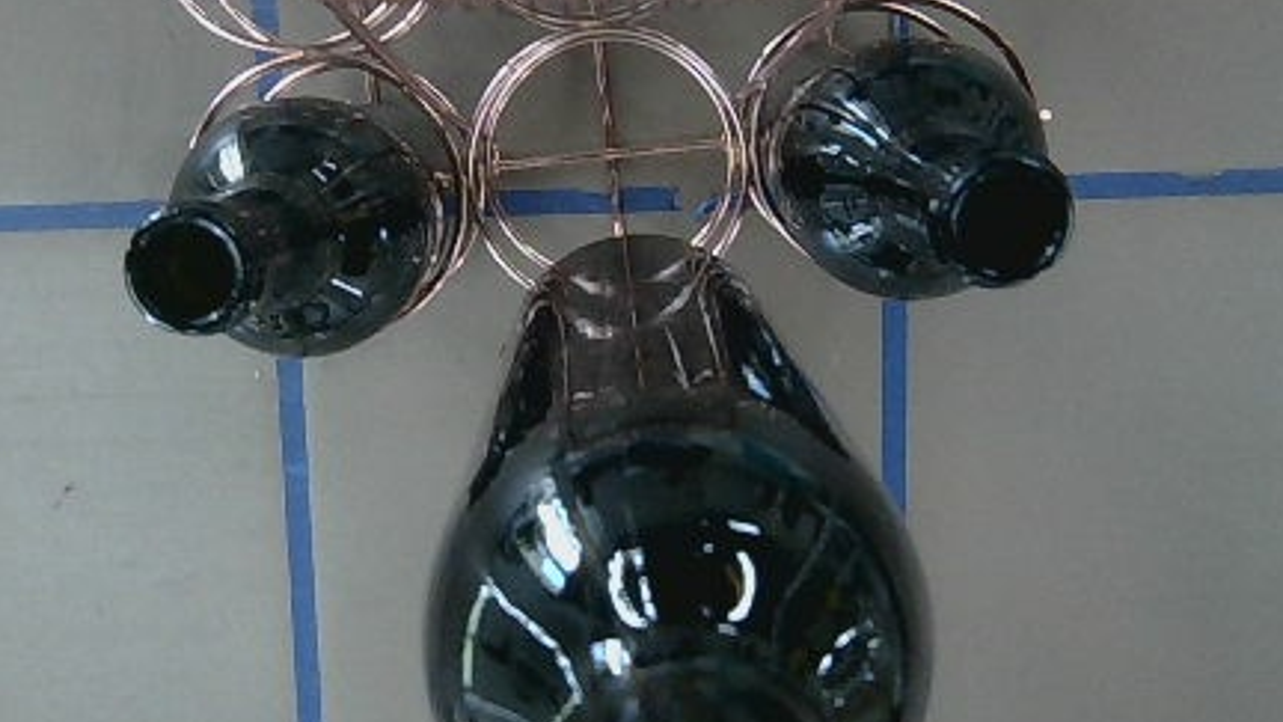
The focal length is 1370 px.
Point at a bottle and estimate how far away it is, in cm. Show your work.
Position in the image: (895, 173)
Endpoints: (795, 239), (1037, 118)
Apparent size = √((1037 - 795)² + (239 - 118)²) = 271 px
Real size ≈ 7.3 cm
Distance from the camera = focal length × real size / apparent size = 1370 × 7.3 / 271 = 36.9 cm
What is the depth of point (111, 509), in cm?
55.4
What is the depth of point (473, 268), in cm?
53.5
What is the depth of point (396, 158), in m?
0.373
